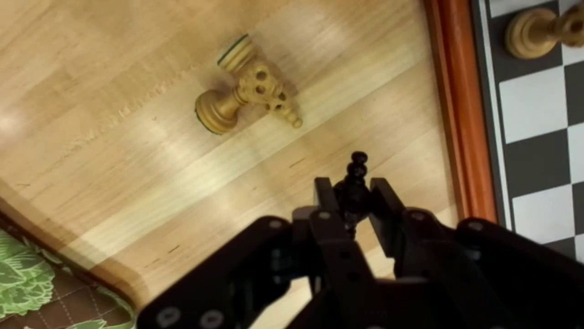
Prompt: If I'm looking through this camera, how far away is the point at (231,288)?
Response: About 90 millimetres

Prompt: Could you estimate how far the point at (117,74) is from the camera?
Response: About 233 millimetres

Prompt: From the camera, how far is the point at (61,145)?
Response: About 246 millimetres

